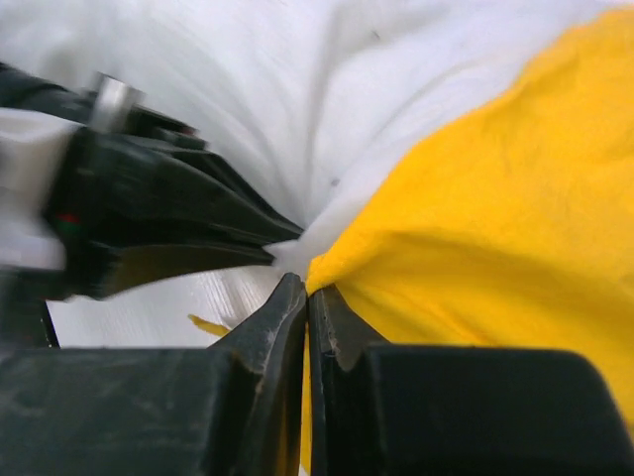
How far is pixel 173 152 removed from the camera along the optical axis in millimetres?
157

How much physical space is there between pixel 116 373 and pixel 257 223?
0.148 m

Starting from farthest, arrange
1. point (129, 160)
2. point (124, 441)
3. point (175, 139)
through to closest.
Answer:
point (175, 139)
point (129, 160)
point (124, 441)

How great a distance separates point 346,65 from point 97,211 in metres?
0.183

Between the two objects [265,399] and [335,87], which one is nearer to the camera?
[265,399]

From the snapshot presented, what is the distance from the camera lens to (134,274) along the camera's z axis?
5.66 inches

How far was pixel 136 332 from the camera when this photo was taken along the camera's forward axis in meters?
0.381

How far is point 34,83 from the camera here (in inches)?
6.36

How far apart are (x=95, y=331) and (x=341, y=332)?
392mm

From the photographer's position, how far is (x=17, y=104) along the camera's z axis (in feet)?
0.493

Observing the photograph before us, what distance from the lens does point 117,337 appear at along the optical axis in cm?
38.8

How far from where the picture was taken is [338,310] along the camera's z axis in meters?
0.102

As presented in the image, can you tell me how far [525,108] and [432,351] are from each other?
0.209 m

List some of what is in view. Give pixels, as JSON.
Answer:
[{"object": "pillow", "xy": [298, 79]}, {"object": "pillowcase", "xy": [495, 208]}]

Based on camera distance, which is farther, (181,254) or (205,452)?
(181,254)

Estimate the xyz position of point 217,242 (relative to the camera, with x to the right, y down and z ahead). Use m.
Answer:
(-0.043, 0.001, 0.169)

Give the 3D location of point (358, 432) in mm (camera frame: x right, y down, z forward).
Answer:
(4, 19, 38)

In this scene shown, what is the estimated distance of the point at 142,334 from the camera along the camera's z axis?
0.378 meters
